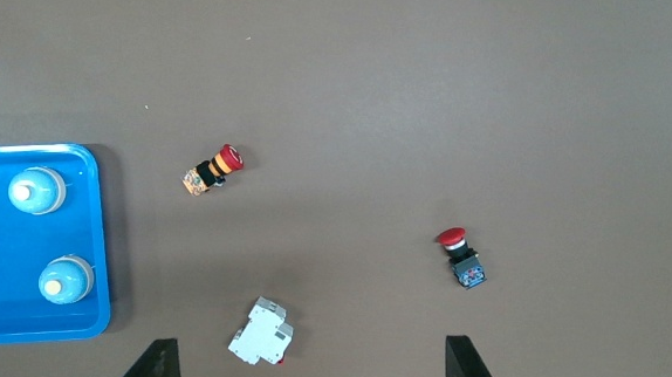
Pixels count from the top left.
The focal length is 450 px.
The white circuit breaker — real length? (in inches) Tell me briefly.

Around 3.3 inches, longest side.

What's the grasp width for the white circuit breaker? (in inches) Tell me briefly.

I'd estimate 2.3 inches.

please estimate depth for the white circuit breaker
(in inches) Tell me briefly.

Looks like 23.8 inches.

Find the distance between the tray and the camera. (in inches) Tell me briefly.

Its depth is about 24.7 inches.

